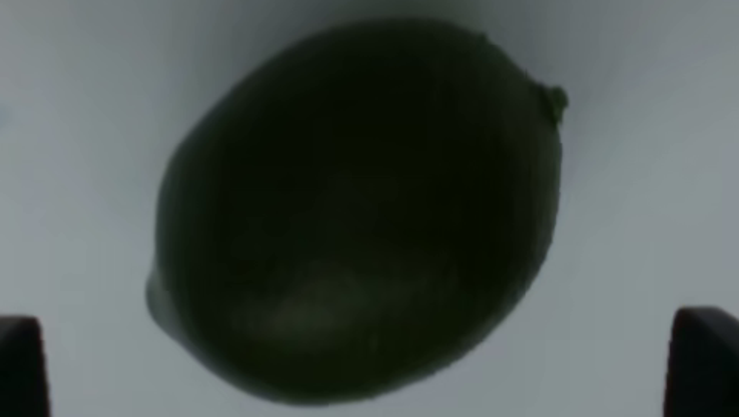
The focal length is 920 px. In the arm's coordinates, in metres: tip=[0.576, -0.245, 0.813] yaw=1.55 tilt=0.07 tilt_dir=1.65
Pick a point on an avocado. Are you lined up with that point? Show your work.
Avocado: pixel (358, 206)
Spot straight below the gripper: (345, 273)
Error right in the picture ≈ 0.002 m
Error up in the picture ≈ 0.009 m
Picture right, in the arm's axes = (cos(yaw), sin(yaw)) = (cos(1.55), sin(1.55)) = (0.021, 1.000)
Picture up, in the arm's axes = (-sin(yaw), cos(yaw)) = (-1.000, 0.021)
Move = error right · picture right + error up · picture up = 0.002 · (0.021, 1.000) + 0.009 · (-1.000, 0.021) = (-0.009, 0.002) m
New position = tip + move = (0.576, -0.245) + (-0.009, 0.002) = (0.567, -0.243) m
Length of the move = √((-0.009)² + 0.002²) = 0.009 m
Lined up (within 0.02 m)? 0.009 < 0.02, so yes
